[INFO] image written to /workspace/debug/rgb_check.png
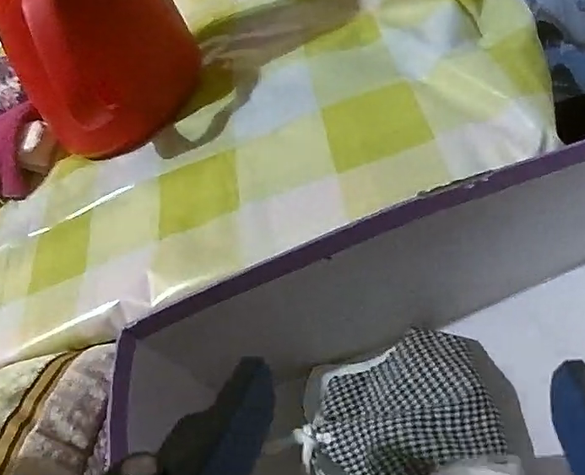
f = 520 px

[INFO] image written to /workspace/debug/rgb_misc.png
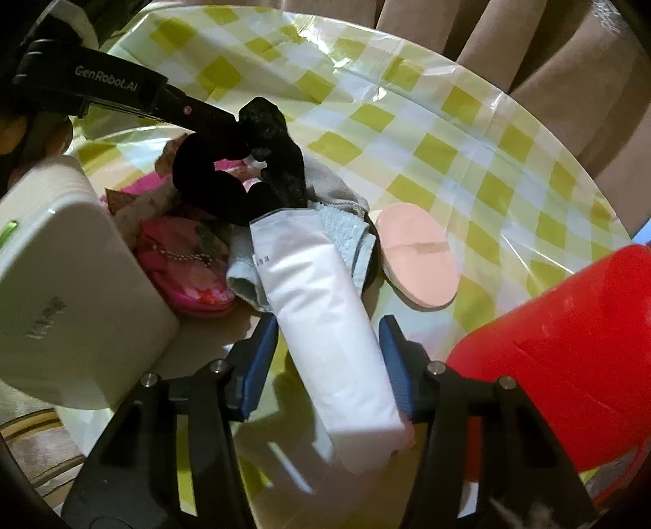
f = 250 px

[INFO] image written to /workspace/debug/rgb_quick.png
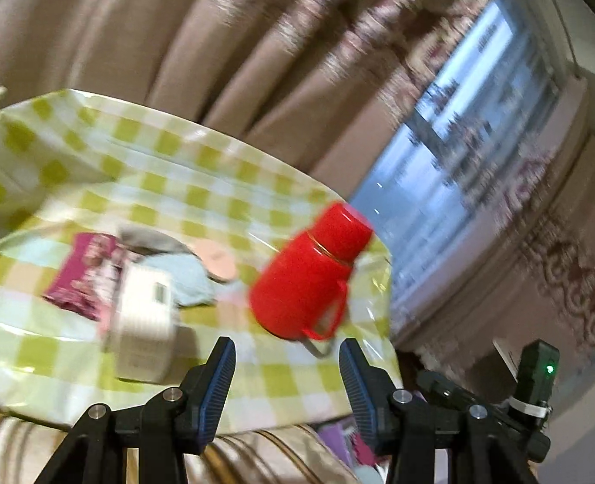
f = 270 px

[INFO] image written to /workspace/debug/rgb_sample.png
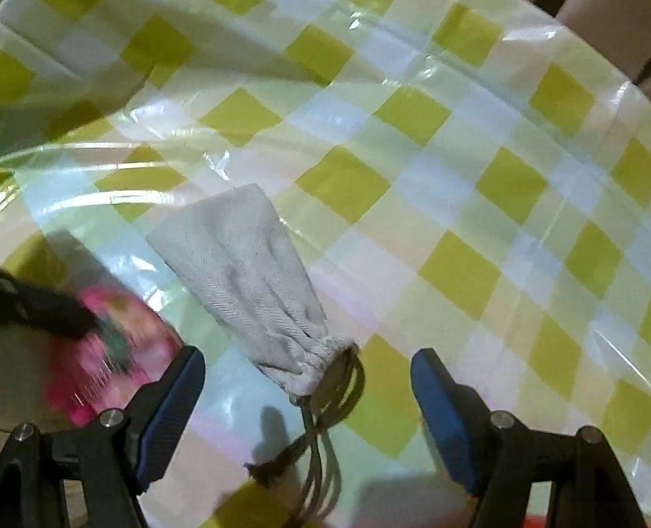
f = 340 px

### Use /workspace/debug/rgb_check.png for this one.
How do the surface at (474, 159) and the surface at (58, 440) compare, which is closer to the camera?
surface at (58, 440)

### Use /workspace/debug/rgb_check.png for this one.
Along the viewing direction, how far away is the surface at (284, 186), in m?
0.292

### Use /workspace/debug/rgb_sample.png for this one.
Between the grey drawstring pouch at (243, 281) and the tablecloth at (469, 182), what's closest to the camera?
grey drawstring pouch

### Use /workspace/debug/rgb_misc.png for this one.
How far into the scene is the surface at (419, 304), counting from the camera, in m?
0.183

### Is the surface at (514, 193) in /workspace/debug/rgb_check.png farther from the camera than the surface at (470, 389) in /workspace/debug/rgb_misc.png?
yes

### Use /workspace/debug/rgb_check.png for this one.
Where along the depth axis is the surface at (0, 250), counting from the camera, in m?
0.373

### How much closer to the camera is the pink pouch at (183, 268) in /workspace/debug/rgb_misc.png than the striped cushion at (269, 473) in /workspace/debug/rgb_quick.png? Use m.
0.072

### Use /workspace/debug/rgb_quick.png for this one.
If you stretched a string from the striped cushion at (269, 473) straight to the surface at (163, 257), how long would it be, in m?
0.329

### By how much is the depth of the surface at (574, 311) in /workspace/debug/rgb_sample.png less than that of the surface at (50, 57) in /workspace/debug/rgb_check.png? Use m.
0.045

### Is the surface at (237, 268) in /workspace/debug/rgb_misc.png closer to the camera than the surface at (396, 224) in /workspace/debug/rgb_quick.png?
yes

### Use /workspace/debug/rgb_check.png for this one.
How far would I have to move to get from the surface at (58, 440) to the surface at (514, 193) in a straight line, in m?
0.256

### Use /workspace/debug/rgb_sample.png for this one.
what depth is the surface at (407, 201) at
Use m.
0.258

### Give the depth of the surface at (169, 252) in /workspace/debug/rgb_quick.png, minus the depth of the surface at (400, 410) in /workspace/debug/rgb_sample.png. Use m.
0.215

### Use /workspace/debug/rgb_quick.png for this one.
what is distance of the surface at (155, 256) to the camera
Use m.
0.373

